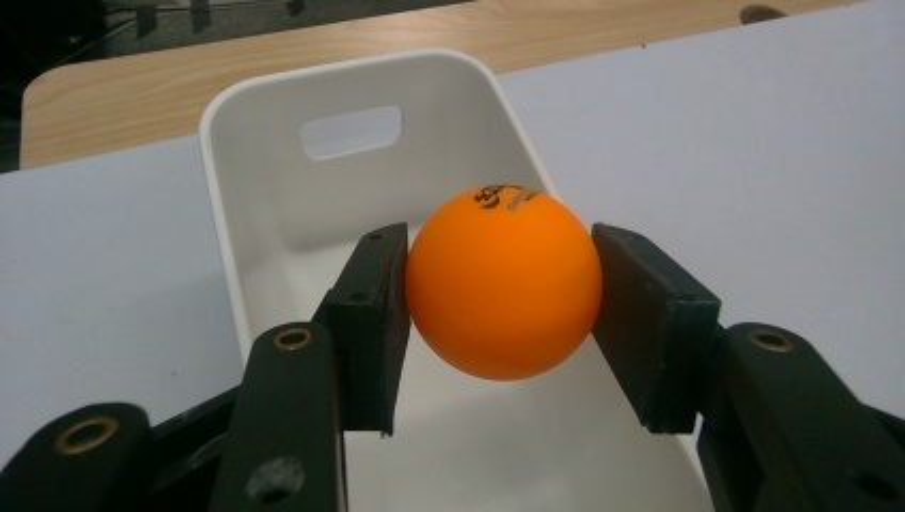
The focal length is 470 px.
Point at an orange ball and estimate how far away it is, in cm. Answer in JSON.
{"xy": [504, 274], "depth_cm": 8.6}
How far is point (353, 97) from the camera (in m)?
0.17
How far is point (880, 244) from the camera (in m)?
0.27
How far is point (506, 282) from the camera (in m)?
0.09
